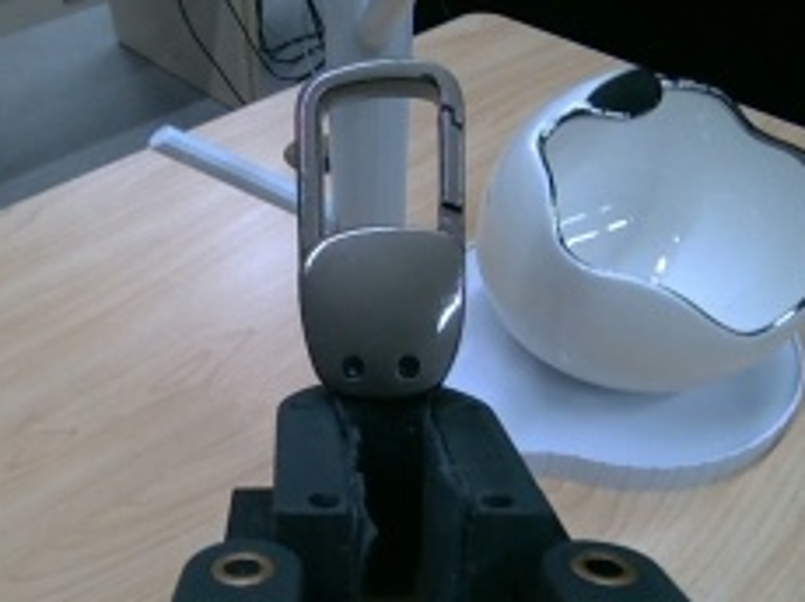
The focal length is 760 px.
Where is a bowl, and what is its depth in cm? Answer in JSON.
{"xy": [652, 208], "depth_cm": 34.7}
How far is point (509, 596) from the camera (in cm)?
8.0
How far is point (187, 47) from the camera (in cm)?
177.2
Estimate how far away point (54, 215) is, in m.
0.455
